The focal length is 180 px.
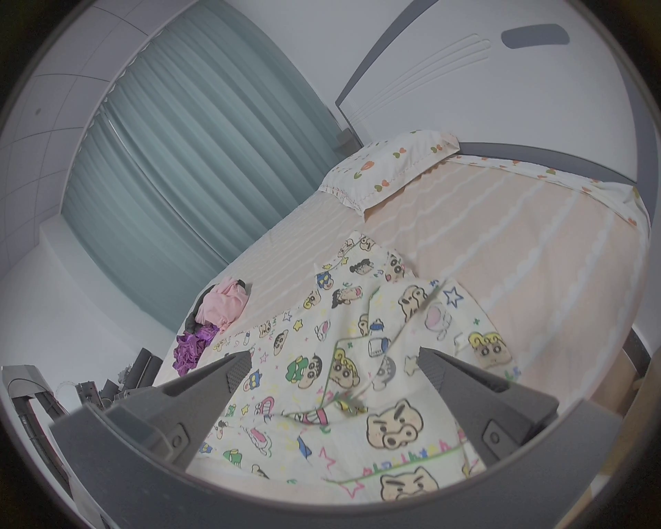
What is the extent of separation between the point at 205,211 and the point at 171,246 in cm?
56.6

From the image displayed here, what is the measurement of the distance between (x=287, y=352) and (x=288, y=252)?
43.9 cm

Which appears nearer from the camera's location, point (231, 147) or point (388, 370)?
point (388, 370)

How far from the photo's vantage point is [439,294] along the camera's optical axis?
0.683ft

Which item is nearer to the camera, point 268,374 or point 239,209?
point 268,374

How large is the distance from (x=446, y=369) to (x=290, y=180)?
5.437 ft

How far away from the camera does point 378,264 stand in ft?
1.006

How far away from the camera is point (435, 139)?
434 millimetres

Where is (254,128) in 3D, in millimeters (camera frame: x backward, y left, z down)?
(-1182, 631, -1130)

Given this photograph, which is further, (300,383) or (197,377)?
(300,383)

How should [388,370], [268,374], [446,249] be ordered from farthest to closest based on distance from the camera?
[268,374]
[446,249]
[388,370]

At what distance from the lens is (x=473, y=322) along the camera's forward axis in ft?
0.515

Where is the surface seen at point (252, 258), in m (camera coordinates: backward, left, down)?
(-1.035, 0.477, -0.042)

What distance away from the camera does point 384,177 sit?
1.530 feet

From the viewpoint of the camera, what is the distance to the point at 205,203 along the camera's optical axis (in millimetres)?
1374

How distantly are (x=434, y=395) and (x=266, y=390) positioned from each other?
0.277 metres

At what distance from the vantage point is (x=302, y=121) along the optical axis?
125.1 centimetres

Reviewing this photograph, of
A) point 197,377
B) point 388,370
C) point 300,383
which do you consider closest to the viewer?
point 197,377

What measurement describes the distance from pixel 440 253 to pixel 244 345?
472mm

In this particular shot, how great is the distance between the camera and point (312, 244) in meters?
0.586

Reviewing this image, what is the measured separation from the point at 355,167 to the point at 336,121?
3.593 feet

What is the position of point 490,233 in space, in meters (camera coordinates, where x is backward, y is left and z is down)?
(-0.217, -0.250, -0.049)

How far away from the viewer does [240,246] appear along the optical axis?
5.339ft
